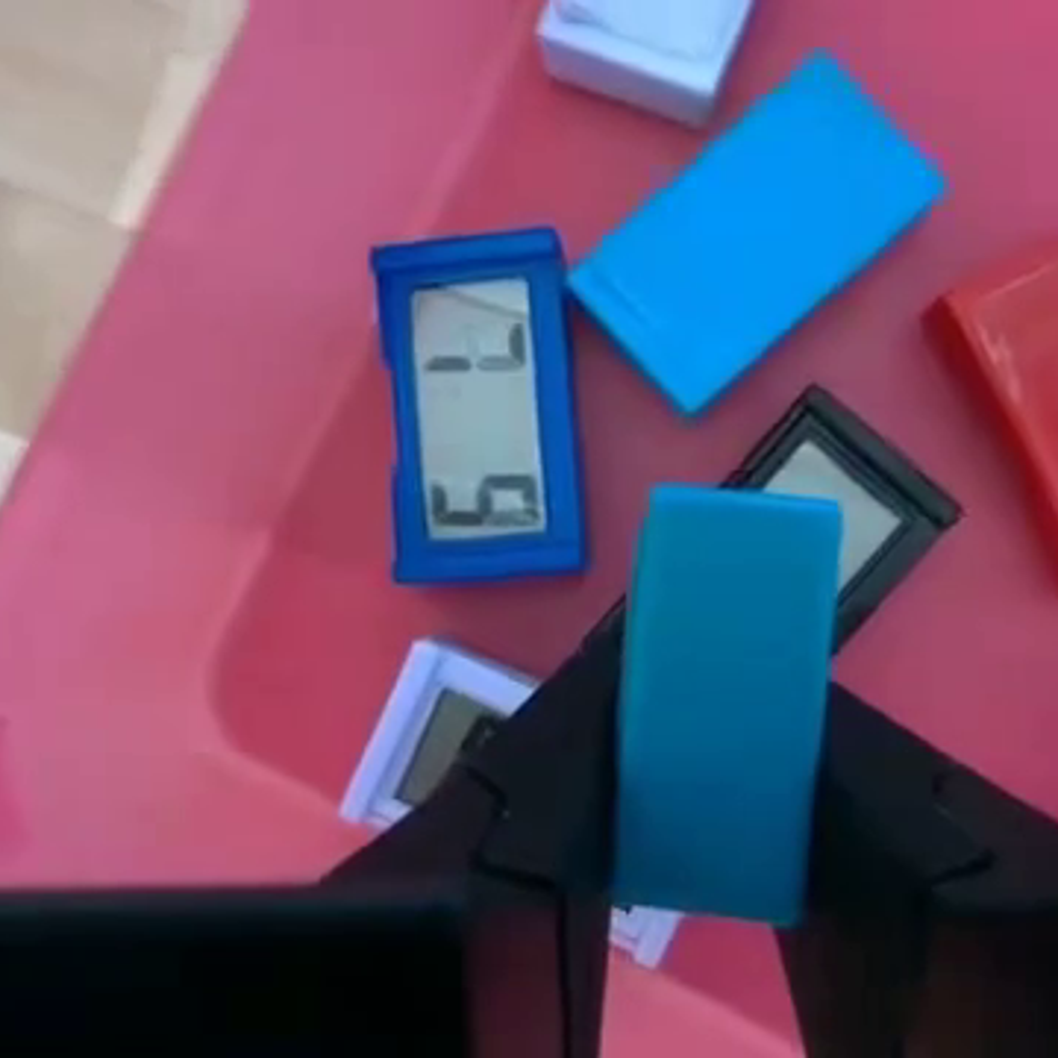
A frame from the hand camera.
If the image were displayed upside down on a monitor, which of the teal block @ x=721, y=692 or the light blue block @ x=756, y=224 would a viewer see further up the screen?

the teal block

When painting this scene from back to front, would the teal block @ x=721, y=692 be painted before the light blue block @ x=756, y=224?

no

